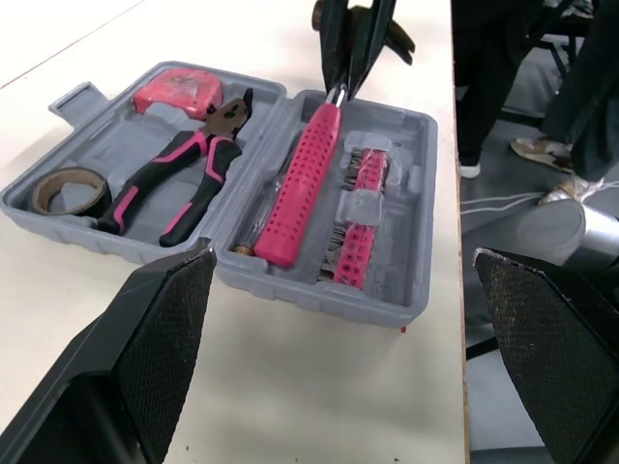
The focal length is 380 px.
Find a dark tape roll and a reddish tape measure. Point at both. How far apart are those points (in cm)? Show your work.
Dark tape roll: at (68, 189), depth ≈ 23.5 cm
Reddish tape measure: at (179, 92), depth ≈ 30.4 cm
Difference in the image plane ≈ 9.7 cm
Depth difference = 30.4 − 23.5 = 6.9 cm
Total distance = √(difference in the image plane² + depth difference²) = √(9.7² + 6.9²) = 11.9 cm
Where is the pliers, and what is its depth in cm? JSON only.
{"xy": [210, 184], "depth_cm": 24.2}
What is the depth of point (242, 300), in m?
0.202
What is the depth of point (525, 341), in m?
0.079
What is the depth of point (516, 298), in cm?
8.3
